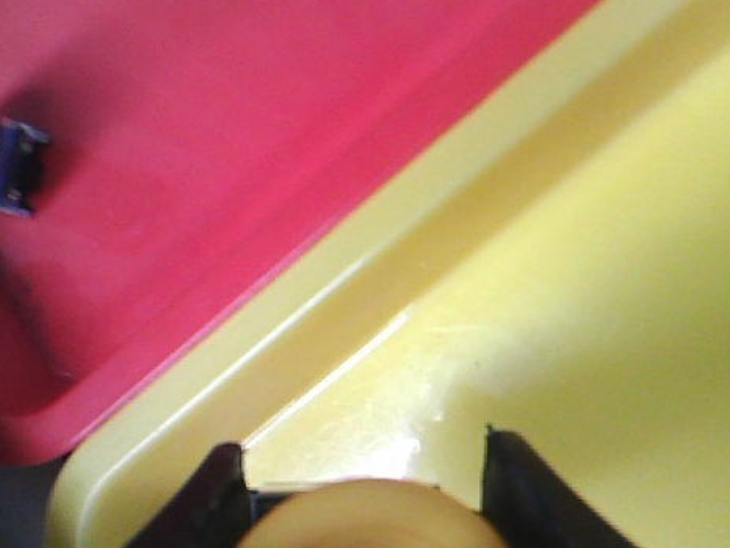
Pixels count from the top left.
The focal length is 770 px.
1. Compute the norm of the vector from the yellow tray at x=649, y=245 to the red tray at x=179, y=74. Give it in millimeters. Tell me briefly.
distance from the yellow tray at x=649, y=245 to the red tray at x=179, y=74 is roughly 157mm
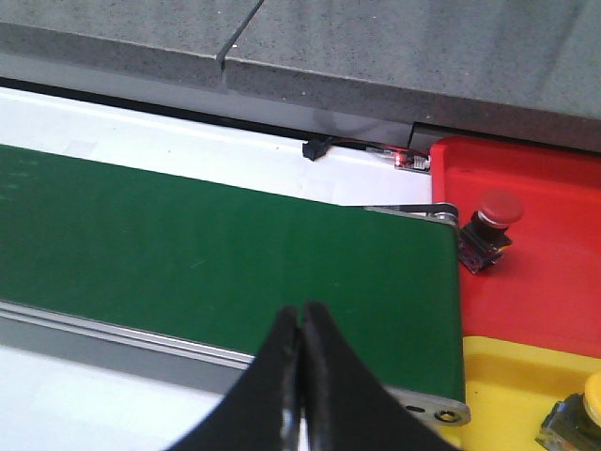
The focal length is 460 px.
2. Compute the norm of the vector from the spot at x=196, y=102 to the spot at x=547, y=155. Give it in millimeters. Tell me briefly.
distance from the spot at x=196, y=102 to the spot at x=547, y=155 is roughly 407mm
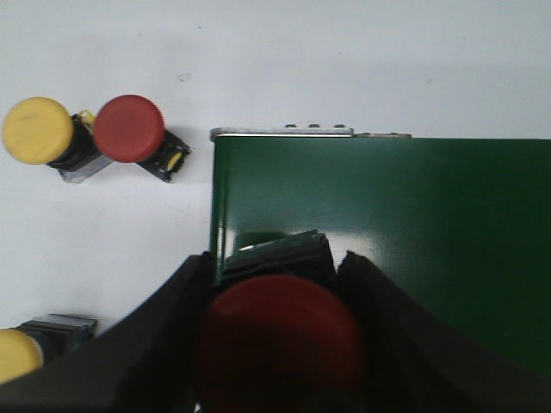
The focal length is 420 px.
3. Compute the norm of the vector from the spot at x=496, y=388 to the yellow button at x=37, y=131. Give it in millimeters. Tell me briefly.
distance from the spot at x=496, y=388 to the yellow button at x=37, y=131 is roughly 242mm
